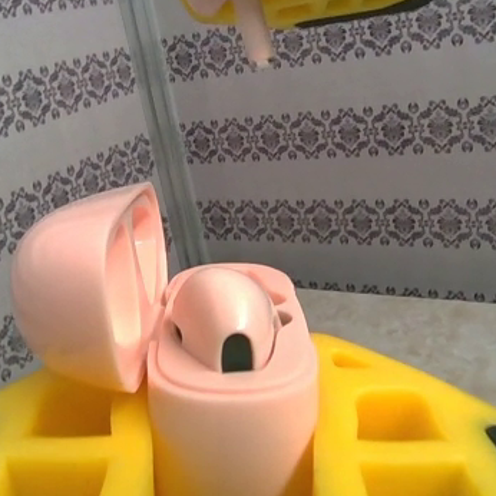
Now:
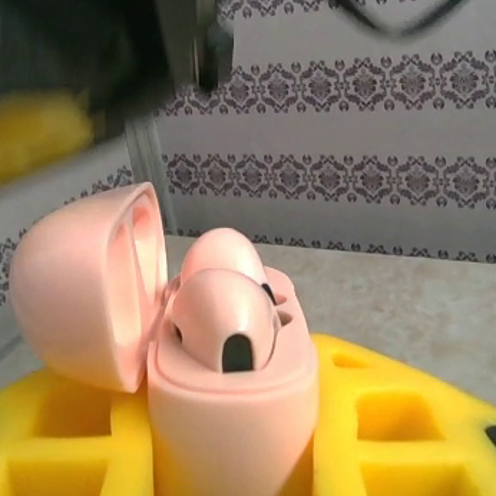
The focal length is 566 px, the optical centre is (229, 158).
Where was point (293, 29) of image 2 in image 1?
[321, 78]
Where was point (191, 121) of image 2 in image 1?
[224, 168]
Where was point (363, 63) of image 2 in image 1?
[391, 109]
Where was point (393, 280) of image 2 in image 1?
[429, 323]
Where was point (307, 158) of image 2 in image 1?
[339, 203]
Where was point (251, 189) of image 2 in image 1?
[284, 234]
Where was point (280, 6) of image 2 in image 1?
[308, 57]
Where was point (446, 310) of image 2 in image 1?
[484, 354]
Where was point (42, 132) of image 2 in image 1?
moved
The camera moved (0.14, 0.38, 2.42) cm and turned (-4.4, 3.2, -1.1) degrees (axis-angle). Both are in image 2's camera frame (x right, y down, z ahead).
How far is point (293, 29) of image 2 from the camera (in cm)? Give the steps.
Same point in image 1: (321, 78)
Lens distortion: small
Without the rotation = (321, 78) rotated by (4.4, -3.2, 1.1) degrees = (292, 35)
Disparity in y = 35 - 29 = 6 px, too small to triangulate
Depth: about 73.3 cm
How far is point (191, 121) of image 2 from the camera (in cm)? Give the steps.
Same point in image 1: (224, 168)
Lens distortion: small
Without the rotation = (224, 168) rotated by (4.4, -3.2, 1.1) degrees = (193, 124)
Disparity in y = 124 - 121 = 3 px, too small to triangulate
Depth: about 85.7 cm
